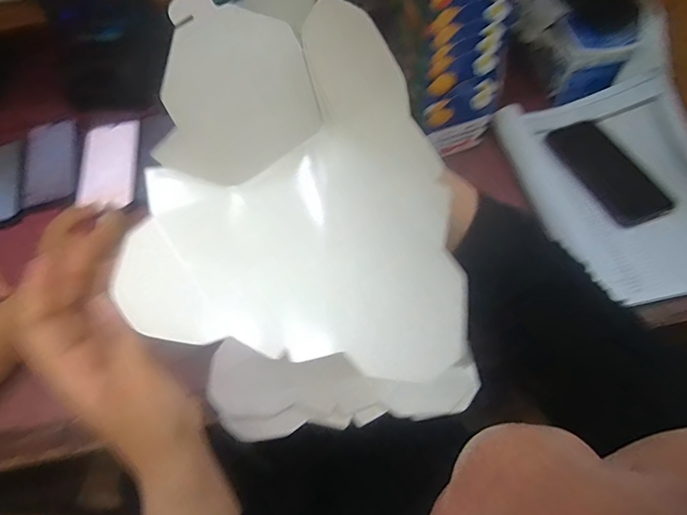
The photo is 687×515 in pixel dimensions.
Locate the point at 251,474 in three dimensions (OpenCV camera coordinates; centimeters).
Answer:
(-9.2, 21.6, 44.2)

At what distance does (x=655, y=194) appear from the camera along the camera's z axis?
0.537 meters

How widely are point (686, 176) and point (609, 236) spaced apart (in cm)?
13.4

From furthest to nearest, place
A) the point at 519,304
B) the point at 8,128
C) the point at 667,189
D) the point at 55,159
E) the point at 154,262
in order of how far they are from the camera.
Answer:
the point at 8,128 → the point at 55,159 → the point at 667,189 → the point at 519,304 → the point at 154,262

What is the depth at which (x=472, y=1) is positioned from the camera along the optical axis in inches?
16.71

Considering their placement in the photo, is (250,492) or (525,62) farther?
(525,62)

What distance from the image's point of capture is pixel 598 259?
501 mm

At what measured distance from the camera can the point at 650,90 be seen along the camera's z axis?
57.6cm

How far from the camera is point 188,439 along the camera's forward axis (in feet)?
0.974

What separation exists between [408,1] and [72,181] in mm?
501

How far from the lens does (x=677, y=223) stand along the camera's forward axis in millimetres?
502

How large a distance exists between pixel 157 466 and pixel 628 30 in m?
0.729

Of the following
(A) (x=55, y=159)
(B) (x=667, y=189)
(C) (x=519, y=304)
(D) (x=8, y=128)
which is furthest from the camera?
(D) (x=8, y=128)

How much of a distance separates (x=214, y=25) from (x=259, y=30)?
0.028 meters

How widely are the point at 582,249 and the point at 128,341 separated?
0.469m

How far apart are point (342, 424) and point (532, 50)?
1.885 feet

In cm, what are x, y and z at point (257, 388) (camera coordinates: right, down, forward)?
(-8.1, 12.4, 41.9)

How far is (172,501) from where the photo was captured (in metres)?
0.286

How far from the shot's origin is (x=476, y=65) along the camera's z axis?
0.498m

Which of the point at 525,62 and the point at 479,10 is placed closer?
the point at 479,10

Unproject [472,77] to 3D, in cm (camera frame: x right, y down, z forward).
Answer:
(14.6, -20.4, 50.8)

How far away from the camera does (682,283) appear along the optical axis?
47.5 cm
